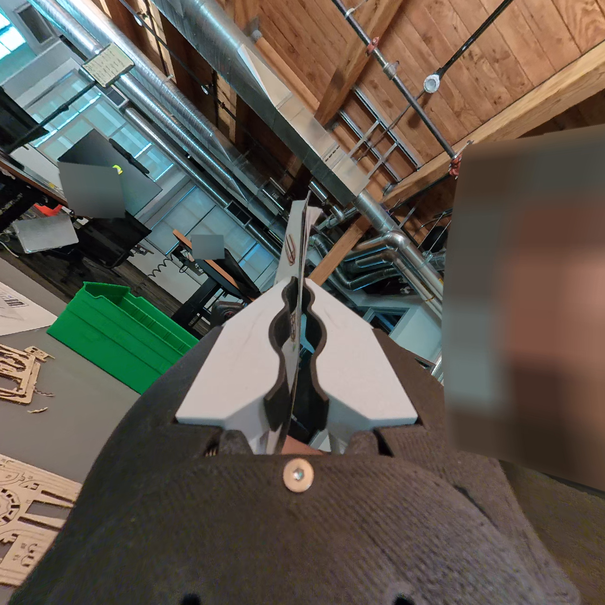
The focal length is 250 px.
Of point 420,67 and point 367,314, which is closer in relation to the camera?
point 420,67

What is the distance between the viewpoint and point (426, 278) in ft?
8.954

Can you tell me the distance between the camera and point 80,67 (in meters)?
4.882

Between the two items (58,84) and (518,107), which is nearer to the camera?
(518,107)

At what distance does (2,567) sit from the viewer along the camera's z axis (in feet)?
0.559

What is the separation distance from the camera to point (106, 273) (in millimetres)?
4072

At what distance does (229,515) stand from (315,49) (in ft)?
11.989

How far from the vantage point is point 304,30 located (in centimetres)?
250.3

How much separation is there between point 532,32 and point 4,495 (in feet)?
9.553

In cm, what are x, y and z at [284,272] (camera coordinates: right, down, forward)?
(-1.1, -1.8, 14.7)

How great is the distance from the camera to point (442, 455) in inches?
2.26

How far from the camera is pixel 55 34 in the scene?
4.636 meters

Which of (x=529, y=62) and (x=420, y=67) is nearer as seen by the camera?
(x=529, y=62)

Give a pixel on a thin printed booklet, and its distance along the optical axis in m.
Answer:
[296, 242], 0.132 m

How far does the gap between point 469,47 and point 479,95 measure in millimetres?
339

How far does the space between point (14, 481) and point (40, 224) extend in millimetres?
3315

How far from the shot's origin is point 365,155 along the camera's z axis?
321.5 centimetres

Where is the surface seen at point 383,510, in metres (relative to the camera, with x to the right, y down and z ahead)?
(0.015, 0.037, 0.046)
